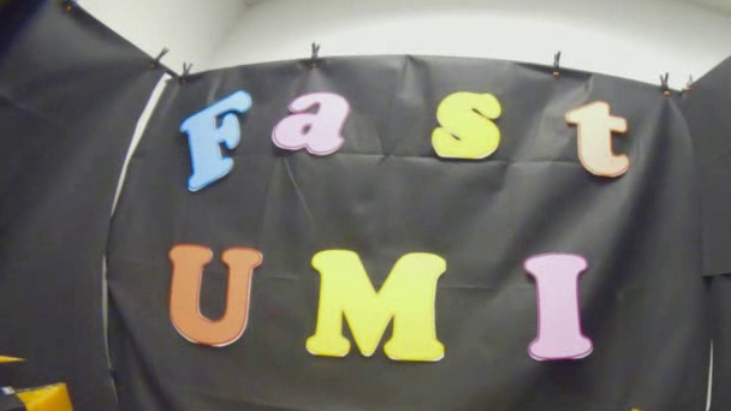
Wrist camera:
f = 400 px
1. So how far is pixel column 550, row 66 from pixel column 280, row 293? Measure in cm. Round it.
Around 121 cm, point to point.
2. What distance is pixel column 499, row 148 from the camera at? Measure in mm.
1090 mm.
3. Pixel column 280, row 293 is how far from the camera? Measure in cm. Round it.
It's 104 cm away.
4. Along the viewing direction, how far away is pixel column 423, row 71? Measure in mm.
It's roughly 1275 mm from the lens.
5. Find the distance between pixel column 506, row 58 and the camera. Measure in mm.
Somewhere near 1302 mm.
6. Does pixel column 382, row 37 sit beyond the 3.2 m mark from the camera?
no
